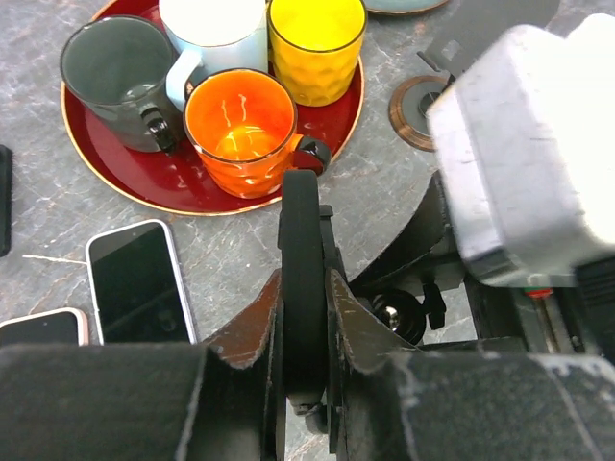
Locate the red tray and estimate the distance from the camera (m).
115,182, 0.345 metres
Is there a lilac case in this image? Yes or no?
no
For this image, is the camera closer to the spot at pixel 206,294 or not, when compared with the spot at pixel 322,47? Yes or no?
yes
Do you have the phone in sight? Yes or no?
yes
Guess how far the orange cup is from the lens. Use m. Answer in a sentence.
I'd say 0.371 metres.
what's the gap in depth from the spot at pixel 451,194 to the spot at pixel 113,219
Use m. Answer in a sentence.
I'd say 0.286 metres.
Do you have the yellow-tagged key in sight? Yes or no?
no
